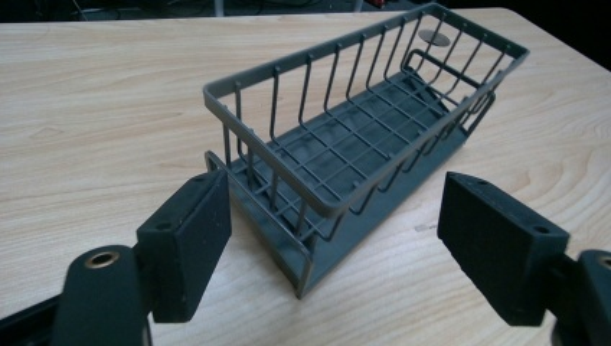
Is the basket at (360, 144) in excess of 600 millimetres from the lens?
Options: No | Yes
No

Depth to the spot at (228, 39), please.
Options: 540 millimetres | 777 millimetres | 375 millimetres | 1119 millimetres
375 millimetres

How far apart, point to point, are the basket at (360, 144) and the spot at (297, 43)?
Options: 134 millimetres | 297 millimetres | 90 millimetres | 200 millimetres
200 millimetres

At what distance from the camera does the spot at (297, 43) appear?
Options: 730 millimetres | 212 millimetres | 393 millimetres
393 millimetres

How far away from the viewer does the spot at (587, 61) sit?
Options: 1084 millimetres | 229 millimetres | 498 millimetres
498 millimetres

